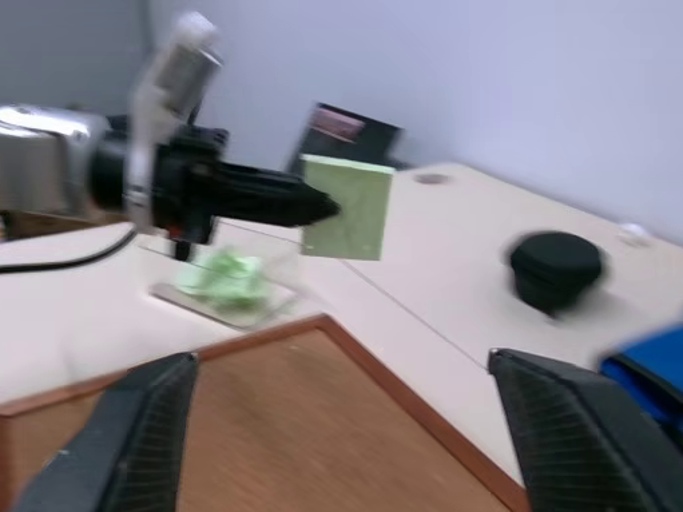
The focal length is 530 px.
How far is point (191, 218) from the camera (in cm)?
31.0
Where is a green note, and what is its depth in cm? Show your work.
Pixel: (358, 186)
Endpoints: (336, 257), (348, 160)
Size in pixels = sqrt((348 - 336)^2 + (257 - 160)^2) = 98 px
True size: about 6.4 cm
Distance from the camera = focal length * true size / size in pixels = 530 * 6.4 / 98 = 34.6 cm
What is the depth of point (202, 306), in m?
0.558
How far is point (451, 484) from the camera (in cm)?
35.1
